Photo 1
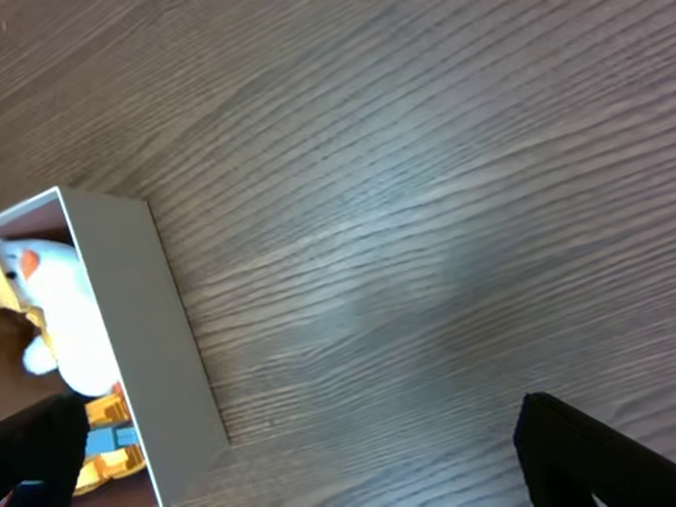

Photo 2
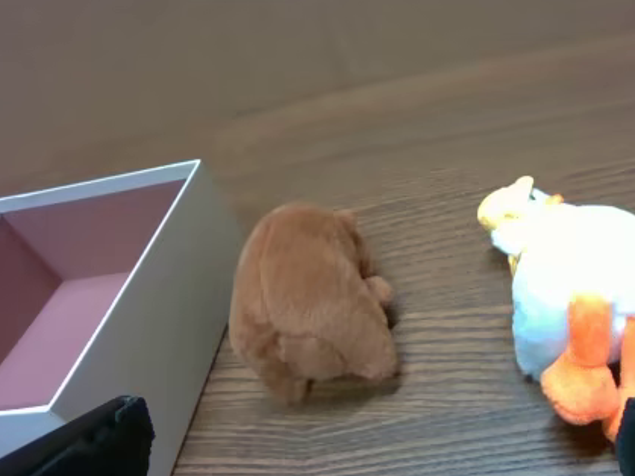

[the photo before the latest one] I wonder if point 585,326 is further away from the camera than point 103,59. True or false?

False

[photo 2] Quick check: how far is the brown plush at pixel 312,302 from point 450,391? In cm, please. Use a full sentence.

The brown plush at pixel 312,302 and point 450,391 are 9.1 cm apart.

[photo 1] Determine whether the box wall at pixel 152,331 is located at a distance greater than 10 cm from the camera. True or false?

True

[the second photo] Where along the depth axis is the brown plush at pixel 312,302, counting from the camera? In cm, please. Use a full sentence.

The estimated depth of the brown plush at pixel 312,302 from the camera is 24.8 cm.

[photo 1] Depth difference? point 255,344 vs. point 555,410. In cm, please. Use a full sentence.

The distance from the camera to point 255,344 exceeds that to point 555,410 by 23.9 cm.

